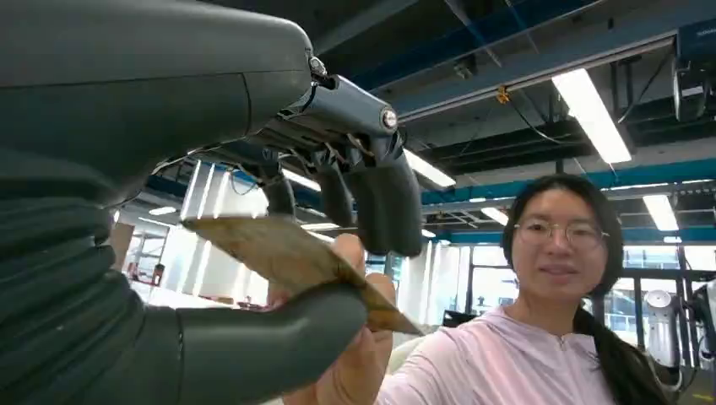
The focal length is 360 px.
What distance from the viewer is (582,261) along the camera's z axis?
596 mm

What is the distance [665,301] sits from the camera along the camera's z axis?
1414 millimetres

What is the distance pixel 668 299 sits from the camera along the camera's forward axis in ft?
4.630

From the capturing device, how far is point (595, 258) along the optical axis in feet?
1.963

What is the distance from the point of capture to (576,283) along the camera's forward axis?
0.603m
